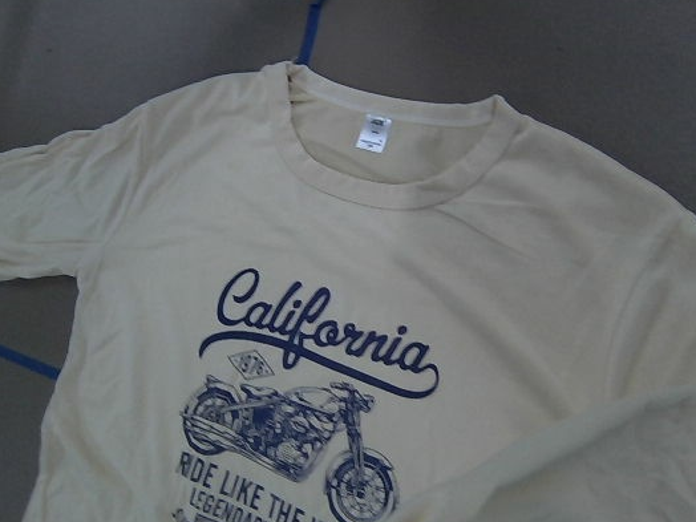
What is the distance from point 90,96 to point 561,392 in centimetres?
46.5

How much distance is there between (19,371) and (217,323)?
0.21 meters

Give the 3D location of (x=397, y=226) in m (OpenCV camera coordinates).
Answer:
(0.035, -0.024, 0.430)

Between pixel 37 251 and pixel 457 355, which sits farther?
pixel 37 251

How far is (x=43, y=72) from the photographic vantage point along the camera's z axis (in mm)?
578

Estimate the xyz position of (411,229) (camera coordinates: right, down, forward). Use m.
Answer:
(0.043, -0.022, 0.426)

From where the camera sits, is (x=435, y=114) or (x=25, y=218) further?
(x=25, y=218)

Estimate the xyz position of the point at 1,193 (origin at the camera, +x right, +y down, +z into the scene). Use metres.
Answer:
(-0.330, -0.065, 0.571)

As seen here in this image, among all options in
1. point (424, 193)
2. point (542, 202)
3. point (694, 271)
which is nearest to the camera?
point (694, 271)

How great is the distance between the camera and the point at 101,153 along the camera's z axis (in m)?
0.54

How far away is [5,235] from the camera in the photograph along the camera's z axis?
0.56m

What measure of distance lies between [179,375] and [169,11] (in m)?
0.32

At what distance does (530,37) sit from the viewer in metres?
0.42

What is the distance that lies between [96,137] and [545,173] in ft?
1.26

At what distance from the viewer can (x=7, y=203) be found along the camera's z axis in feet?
1.86

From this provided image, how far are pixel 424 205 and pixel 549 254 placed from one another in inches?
3.47

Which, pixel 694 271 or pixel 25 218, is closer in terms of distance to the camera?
pixel 694 271

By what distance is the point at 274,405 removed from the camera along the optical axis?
44.2cm

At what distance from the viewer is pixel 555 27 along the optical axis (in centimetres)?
41.1

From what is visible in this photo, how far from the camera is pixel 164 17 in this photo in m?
0.53

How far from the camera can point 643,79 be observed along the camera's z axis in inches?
15.28

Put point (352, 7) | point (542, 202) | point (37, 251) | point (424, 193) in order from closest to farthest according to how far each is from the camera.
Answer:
1. point (542, 202)
2. point (424, 193)
3. point (352, 7)
4. point (37, 251)

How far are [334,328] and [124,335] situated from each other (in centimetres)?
18.5
